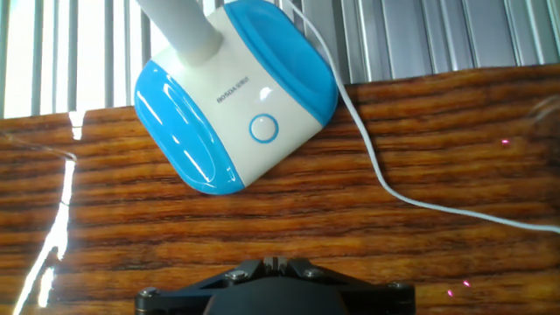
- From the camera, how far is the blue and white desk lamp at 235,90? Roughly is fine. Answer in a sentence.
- The depth is 35 centimetres.
